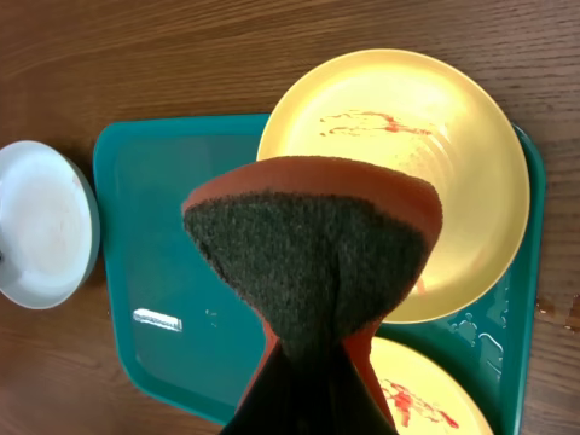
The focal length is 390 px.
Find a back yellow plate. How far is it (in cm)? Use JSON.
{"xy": [386, 109], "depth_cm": 25.9}
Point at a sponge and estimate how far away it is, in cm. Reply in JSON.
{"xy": [313, 228], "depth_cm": 7.7}
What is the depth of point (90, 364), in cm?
51.4
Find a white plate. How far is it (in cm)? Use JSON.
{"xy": [36, 218], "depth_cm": 46.4}
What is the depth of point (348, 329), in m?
0.08
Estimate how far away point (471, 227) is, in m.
0.25
